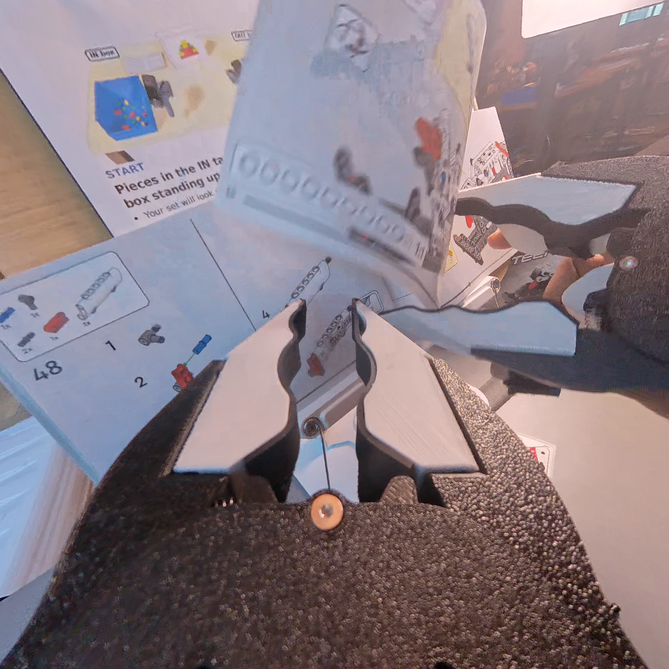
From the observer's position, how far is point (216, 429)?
0.236 feet

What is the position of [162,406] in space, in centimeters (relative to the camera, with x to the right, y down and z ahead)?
(-8.7, 3.6, 14.2)

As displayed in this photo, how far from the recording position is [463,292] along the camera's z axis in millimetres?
216

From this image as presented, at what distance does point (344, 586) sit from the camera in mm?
43

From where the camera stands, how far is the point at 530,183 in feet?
0.49

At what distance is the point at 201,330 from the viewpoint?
14.6 cm

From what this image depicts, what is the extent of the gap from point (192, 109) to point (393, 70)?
10.2 cm

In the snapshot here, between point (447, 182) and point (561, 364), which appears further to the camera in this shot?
point (447, 182)

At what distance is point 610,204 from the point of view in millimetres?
127

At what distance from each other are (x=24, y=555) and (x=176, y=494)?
906 mm

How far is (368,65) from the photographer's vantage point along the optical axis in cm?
10.8

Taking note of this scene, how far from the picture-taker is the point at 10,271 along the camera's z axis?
12.0 cm

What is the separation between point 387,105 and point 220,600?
6.22 inches

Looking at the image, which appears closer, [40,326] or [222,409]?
[222,409]

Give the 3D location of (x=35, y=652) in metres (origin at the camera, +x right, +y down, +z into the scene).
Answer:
(-0.042, 0.044, 0.039)

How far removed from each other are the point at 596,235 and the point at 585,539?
0.24m

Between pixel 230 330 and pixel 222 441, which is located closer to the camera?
pixel 222 441
